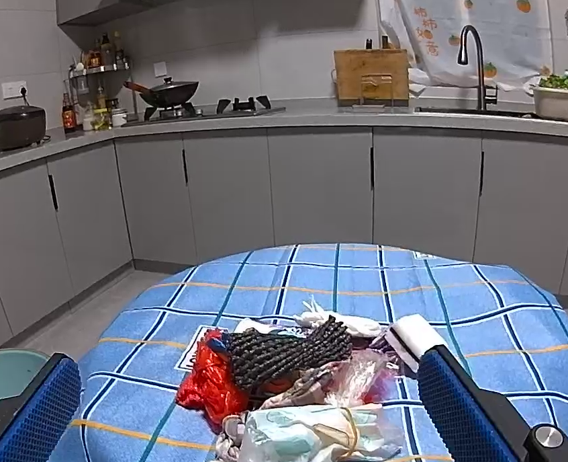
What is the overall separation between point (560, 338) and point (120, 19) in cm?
272.8

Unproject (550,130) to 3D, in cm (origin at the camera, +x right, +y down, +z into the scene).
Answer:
(100.6, -37.2, 128.3)

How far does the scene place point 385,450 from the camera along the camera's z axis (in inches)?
11.62

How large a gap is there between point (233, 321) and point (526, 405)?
0.375 meters

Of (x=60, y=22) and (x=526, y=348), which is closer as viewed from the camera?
(x=526, y=348)

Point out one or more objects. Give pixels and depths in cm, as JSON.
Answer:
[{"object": "blue checked cloth", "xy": [485, 306], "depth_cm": 51.1}]

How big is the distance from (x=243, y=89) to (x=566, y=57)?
1.778 metres

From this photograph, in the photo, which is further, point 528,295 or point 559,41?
point 559,41

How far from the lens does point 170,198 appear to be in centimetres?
190.8

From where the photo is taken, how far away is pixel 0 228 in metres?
1.300

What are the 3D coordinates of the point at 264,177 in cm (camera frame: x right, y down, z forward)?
(-7.9, -22.4, 172.2)

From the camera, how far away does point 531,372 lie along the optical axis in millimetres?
375

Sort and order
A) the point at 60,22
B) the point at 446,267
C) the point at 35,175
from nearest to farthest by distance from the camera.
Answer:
the point at 446,267 → the point at 35,175 → the point at 60,22

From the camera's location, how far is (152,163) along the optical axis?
1.872 m

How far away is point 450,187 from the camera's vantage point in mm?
1497

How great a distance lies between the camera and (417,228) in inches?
62.62

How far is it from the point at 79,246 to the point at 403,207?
1.420 metres

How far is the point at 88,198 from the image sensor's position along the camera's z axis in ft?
5.809
